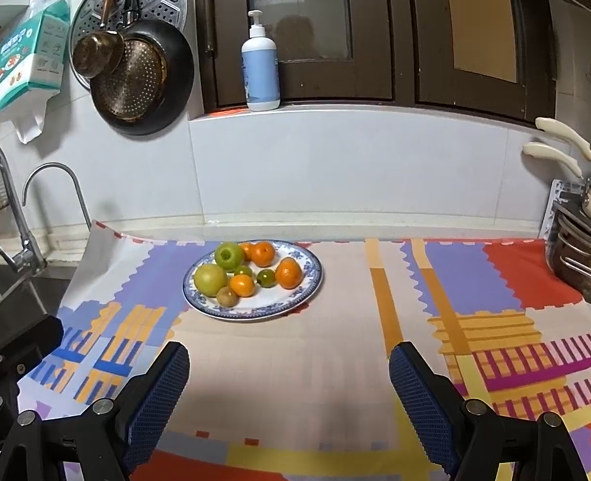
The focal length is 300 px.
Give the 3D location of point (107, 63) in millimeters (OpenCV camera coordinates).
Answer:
(-316, -310, 373)

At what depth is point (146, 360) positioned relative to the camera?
1.057 ft

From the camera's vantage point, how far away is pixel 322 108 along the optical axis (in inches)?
18.52

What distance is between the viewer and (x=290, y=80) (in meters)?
0.505

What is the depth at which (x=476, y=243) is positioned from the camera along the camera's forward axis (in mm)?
514

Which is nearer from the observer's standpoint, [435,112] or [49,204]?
[435,112]

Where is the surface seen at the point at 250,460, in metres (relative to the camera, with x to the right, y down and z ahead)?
(-0.040, 0.195, 0.213)

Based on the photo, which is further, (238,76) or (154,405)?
(238,76)

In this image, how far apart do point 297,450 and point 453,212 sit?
48.9 centimetres

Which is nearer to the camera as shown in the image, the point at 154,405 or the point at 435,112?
the point at 154,405

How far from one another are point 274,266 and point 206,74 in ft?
1.287

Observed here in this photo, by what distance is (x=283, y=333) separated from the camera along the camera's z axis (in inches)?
14.30

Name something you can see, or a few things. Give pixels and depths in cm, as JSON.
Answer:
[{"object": "yellow-green apple", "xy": [209, 279], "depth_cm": 41.4}]

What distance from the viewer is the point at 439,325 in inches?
13.98

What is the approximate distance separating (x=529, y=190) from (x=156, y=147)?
29.41 inches

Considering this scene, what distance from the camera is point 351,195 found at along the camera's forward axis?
0.529 meters

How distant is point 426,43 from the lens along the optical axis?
17.15 inches

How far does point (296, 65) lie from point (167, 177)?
1.071 feet
